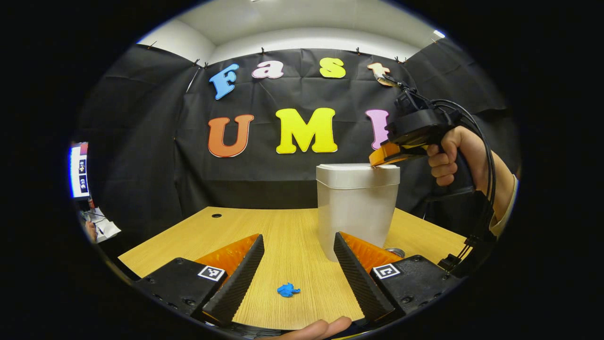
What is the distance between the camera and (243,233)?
18.65 inches

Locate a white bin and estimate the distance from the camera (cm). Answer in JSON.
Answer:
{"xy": [356, 217], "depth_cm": 29.2}

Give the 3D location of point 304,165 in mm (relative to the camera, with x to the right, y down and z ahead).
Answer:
(23, -50, 772)

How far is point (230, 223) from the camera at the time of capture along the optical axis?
55.0 centimetres

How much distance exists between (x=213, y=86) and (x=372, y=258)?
119.2 cm

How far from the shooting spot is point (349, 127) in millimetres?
767

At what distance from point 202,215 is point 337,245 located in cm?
69.9

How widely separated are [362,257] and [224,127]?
909mm

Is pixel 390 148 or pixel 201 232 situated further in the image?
pixel 201 232

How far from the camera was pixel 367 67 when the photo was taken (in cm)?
74.6

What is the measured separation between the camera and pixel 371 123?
2.468 feet

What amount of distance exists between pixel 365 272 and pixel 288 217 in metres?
0.59

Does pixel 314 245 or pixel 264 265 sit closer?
pixel 264 265

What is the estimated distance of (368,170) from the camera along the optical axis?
276mm

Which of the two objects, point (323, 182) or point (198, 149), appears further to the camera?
point (198, 149)

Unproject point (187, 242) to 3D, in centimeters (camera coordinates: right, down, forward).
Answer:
(-37.1, 25.5, 34.2)

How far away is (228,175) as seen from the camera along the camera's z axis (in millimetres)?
755

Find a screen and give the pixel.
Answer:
(79,170)

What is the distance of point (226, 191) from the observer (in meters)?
0.76

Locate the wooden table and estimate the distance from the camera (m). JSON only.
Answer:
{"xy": [264, 226], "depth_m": 0.539}

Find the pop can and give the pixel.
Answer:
[395,252]
